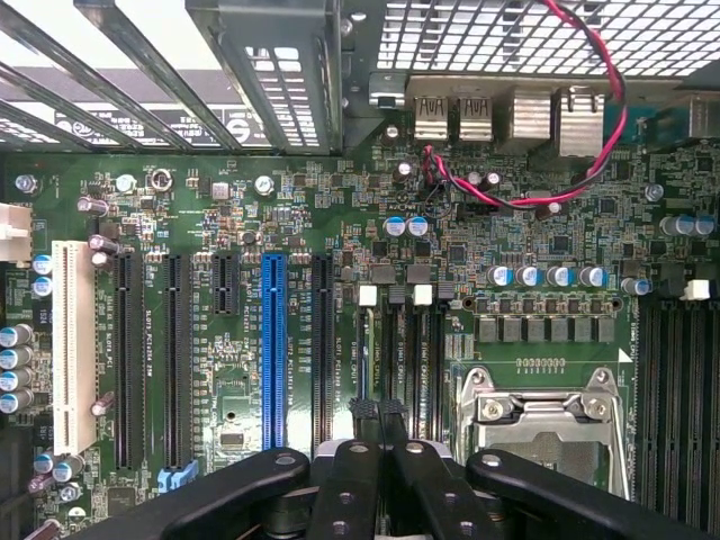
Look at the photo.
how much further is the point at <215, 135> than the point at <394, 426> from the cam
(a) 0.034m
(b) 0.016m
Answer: a
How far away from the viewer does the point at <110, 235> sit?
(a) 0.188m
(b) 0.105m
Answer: a
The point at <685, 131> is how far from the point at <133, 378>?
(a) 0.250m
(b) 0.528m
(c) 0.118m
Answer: a
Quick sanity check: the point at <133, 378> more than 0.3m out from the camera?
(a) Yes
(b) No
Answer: b
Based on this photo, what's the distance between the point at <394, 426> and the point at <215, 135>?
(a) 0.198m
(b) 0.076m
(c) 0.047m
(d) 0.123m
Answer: d
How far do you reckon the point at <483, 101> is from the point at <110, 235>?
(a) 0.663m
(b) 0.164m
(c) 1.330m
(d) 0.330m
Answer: b
